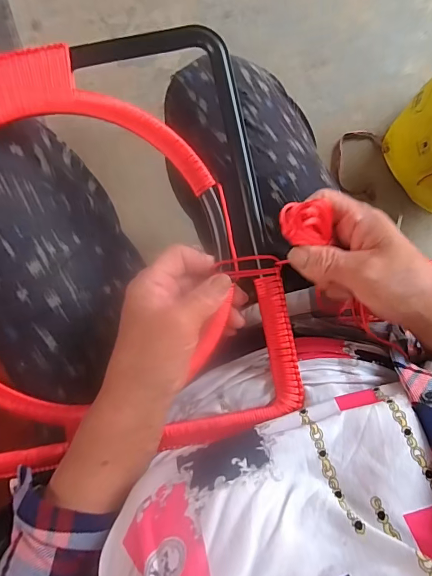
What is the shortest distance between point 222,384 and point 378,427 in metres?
0.136

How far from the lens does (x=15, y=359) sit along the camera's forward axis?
0.369 metres

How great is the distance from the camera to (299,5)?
0.765 metres

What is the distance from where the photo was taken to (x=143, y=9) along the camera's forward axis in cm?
78.1

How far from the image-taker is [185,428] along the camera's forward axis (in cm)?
34.2

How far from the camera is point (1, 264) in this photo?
1.159 feet

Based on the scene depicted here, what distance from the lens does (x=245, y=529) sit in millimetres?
233

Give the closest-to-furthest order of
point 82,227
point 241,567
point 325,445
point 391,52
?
point 241,567, point 325,445, point 82,227, point 391,52

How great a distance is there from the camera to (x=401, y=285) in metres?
0.268

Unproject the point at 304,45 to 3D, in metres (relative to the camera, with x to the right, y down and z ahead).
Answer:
(0.178, -0.477, 0.762)

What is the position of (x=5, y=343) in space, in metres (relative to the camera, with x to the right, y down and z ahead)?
(-0.170, 0.046, 0.367)

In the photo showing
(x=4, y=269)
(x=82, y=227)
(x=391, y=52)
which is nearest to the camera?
(x=4, y=269)

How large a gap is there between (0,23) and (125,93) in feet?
0.794

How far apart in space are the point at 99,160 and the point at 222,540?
26.89 inches

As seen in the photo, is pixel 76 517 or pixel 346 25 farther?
pixel 346 25

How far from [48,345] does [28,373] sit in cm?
3.1

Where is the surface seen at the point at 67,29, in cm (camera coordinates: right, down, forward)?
(-26.4, -47.7, 78.4)

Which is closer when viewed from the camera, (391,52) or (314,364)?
(314,364)

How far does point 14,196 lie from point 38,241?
0.041 meters

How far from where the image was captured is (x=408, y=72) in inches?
30.25

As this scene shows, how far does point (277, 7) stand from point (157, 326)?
749 mm

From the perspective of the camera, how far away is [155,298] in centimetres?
30.4

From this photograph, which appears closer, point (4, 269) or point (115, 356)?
point (115, 356)
